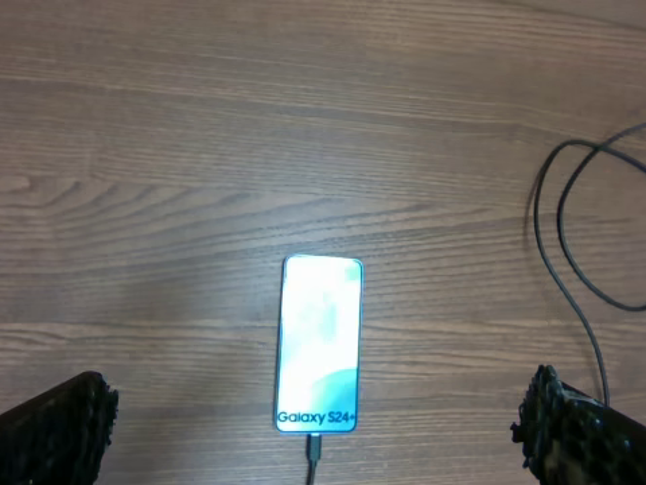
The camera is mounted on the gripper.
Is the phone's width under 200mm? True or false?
True
